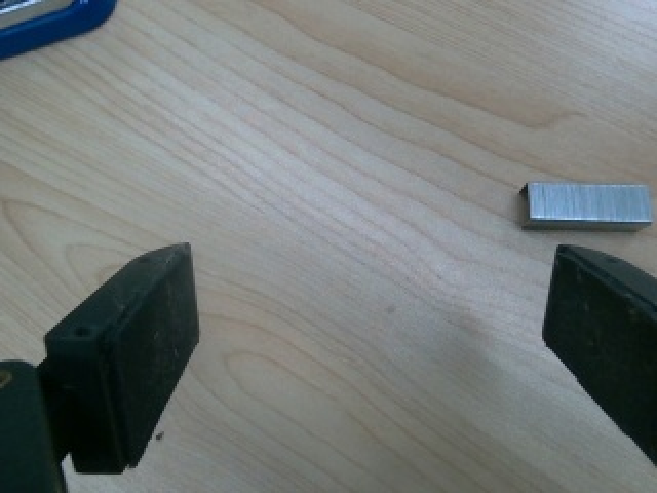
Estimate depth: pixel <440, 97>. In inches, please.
roughly 6.1 in

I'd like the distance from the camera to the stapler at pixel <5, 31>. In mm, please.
roughly 167 mm

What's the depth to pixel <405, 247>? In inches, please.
roughly 5.5 in

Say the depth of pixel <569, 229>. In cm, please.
roughly 13.8 cm

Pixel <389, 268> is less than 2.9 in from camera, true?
no

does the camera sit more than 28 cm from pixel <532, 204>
no

